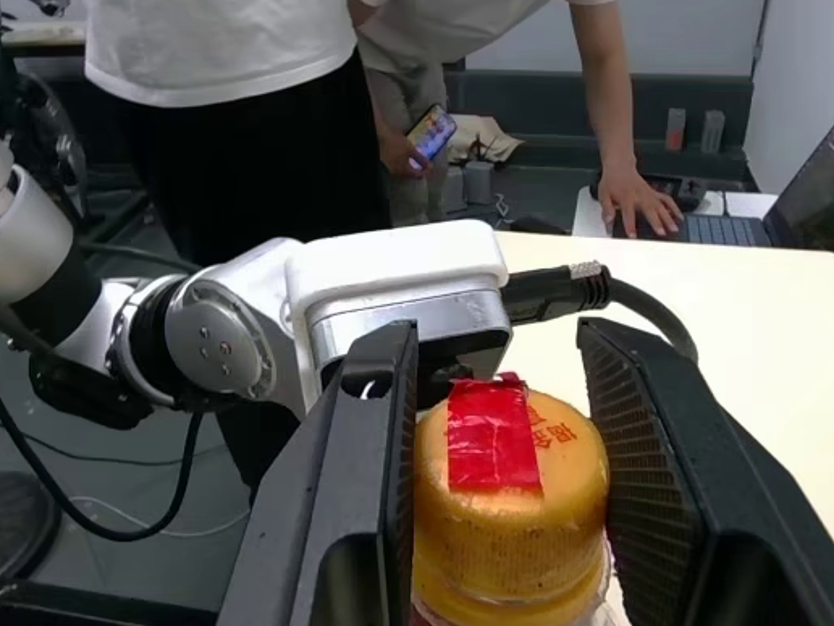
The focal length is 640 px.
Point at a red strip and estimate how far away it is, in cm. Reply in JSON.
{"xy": [490, 422], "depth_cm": 9.2}
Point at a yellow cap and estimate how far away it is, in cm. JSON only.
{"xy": [508, 560], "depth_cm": 8.1}
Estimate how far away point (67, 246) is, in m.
0.289
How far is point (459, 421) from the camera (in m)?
0.093
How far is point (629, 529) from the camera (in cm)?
8.0
